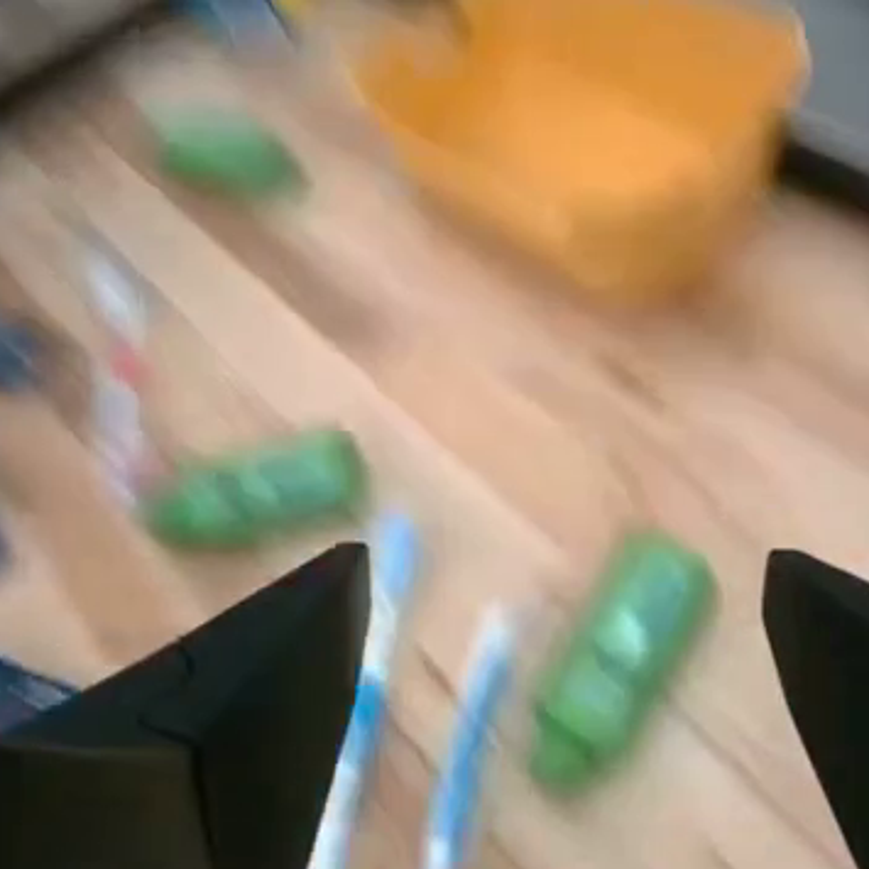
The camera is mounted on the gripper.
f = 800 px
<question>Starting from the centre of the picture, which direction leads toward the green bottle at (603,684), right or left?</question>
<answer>right</answer>
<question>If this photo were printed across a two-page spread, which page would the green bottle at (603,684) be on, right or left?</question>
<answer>right</answer>
